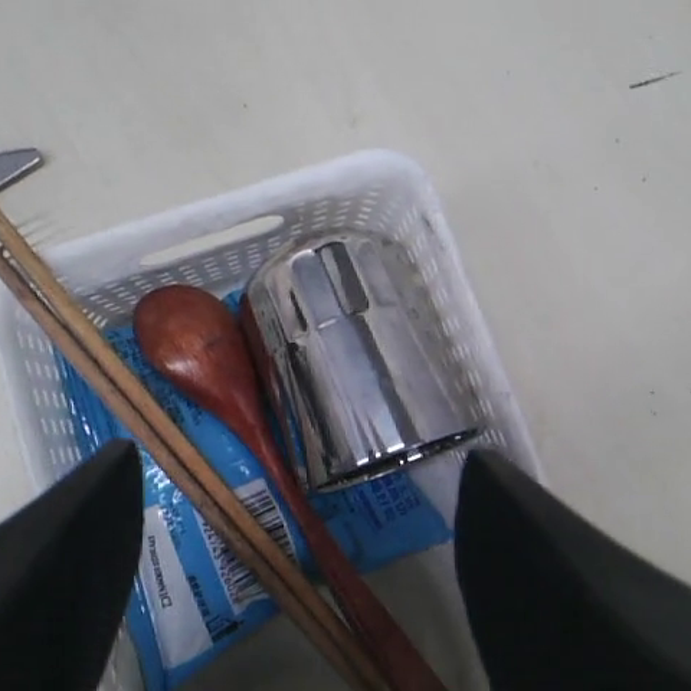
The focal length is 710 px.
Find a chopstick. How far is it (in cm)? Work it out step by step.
Location: (128, 392)
Endpoints: (156, 459), (183, 436)
Size in pixels = sqrt((183 - 156)**2 + (459 - 436)**2) = 35 px
Physical size ~ 1.1 cm
Distance = focal length * physical size / size in pixels = 710 * 1.1 / 35 = 22.3 cm
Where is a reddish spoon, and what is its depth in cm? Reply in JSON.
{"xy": [189, 334], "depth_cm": 24.5}
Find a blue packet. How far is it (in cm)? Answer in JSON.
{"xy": [199, 601], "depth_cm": 24.1}
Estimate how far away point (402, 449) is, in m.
0.21
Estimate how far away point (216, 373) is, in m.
0.24
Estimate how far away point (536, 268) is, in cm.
31.2
